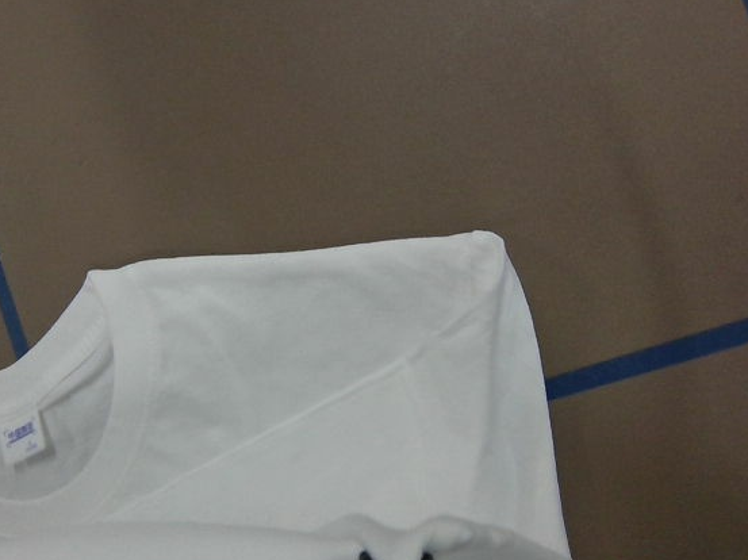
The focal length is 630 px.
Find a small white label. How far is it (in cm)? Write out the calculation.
Pixel: (20, 436)
Edges: (14, 420), (29, 456)
Size in the image = √((29 − 14)² + (456 − 420)²) = 39 px
True size ≈ 2.2 cm
Distance from the camera = focal length × true size / size in the image = 630 × 2.2 / 39 = 35.5 cm
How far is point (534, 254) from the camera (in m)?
0.281
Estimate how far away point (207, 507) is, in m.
0.316
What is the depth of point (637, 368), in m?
0.270
